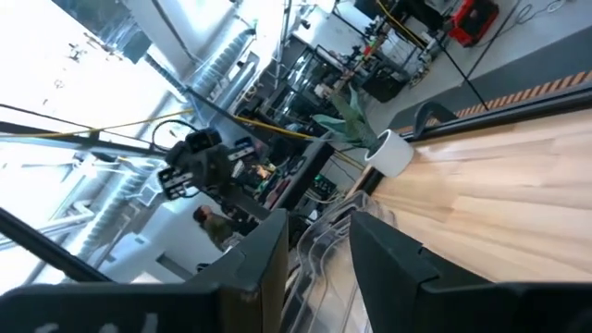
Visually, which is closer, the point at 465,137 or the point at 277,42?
the point at 465,137

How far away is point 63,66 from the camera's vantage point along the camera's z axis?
9.589ft

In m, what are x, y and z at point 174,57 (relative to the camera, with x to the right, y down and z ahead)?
(-1.681, -1.554, 4.204)

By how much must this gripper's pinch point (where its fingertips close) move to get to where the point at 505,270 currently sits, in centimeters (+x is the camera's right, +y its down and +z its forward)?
(21.3, 8.9, 20.2)

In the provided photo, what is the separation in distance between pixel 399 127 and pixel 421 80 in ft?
3.588

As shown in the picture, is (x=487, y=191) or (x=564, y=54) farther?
(x=564, y=54)

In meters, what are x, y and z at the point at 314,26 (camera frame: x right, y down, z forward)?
(0.348, -2.378, 5.008)

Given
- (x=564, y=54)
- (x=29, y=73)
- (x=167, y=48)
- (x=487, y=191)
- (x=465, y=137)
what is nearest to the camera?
(x=487, y=191)

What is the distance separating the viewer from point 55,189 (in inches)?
158.97

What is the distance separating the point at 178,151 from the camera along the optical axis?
0.582m

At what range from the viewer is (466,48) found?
373.0cm

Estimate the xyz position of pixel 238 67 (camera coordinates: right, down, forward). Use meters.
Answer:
(-0.929, -1.697, 5.028)

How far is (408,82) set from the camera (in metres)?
4.871

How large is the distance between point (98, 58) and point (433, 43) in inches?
175.47

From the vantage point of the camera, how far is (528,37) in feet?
8.579

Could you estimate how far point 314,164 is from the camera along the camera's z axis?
1225 mm

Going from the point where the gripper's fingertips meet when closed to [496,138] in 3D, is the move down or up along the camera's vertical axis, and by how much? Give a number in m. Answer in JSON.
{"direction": "up", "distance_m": 0.065}

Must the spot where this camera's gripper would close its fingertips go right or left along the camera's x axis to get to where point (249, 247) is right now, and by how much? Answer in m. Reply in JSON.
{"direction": "left", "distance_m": 0.021}

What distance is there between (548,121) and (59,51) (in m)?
3.665

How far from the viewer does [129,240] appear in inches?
186.13

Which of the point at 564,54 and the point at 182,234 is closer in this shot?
the point at 564,54

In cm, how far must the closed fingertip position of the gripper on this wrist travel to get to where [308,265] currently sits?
68.5

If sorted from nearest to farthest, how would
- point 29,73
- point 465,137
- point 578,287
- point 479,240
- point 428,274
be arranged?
point 578,287, point 428,274, point 479,240, point 465,137, point 29,73

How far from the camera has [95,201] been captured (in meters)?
4.656

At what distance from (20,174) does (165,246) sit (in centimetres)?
210.1

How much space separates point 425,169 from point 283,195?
0.680 m

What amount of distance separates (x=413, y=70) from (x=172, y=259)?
16.069 ft
